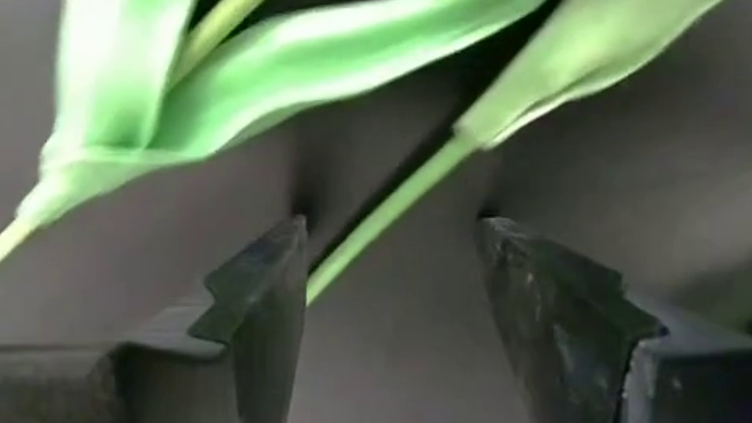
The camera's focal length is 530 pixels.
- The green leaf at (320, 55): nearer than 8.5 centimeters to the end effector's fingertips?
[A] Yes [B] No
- [A]
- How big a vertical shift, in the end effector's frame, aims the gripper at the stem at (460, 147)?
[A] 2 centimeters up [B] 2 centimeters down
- [A]
